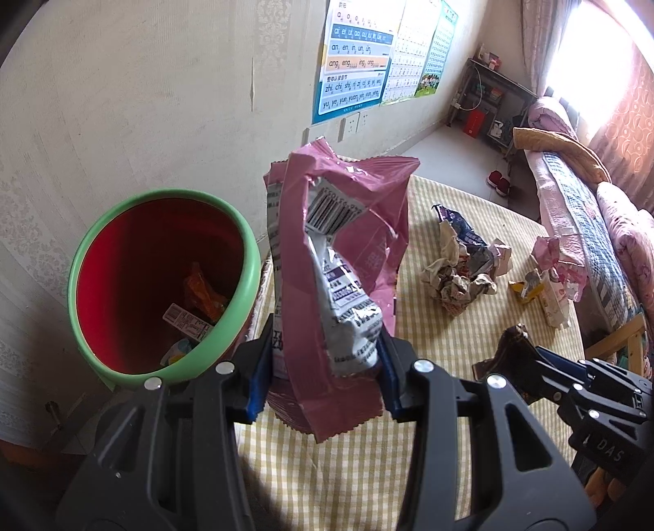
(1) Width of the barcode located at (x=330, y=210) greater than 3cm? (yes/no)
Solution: No
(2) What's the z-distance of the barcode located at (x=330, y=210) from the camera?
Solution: ~10cm
